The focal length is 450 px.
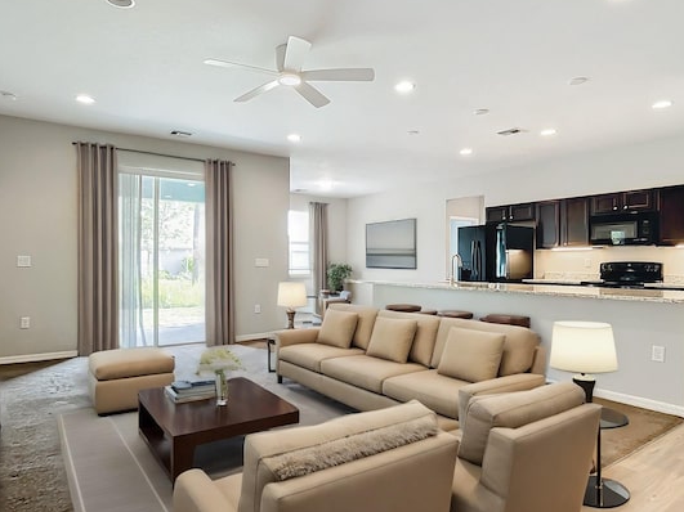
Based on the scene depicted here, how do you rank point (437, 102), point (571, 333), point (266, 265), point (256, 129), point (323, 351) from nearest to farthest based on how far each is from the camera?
point (571, 333)
point (323, 351)
point (437, 102)
point (256, 129)
point (266, 265)

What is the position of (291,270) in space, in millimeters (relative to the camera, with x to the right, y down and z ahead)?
(-1239, 372, 11047)

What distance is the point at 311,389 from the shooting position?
418 cm

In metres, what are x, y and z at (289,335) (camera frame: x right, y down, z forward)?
(-0.54, 0.81, 4.56)

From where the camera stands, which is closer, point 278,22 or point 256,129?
point 278,22

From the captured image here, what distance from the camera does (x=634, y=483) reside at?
2.67 meters

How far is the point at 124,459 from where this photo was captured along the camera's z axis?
280 centimetres

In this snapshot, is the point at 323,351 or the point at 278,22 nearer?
the point at 278,22

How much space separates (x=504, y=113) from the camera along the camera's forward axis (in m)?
5.32

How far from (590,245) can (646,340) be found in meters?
3.30

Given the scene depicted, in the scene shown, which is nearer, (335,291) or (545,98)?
(545,98)

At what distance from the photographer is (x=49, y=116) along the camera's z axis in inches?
208

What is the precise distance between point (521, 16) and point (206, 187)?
473cm

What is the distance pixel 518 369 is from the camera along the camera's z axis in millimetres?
3151

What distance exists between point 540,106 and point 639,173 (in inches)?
104

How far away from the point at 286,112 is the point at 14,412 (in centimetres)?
392

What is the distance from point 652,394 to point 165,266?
5.80 metres

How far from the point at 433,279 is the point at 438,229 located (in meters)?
1.05

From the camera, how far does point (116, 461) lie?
2773mm

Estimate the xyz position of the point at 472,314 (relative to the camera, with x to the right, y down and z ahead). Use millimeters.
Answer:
(1477, 674, 5215)

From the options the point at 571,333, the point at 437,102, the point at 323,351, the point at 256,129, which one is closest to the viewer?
the point at 571,333

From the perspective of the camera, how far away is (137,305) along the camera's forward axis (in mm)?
6083

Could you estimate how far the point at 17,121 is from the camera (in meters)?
5.34
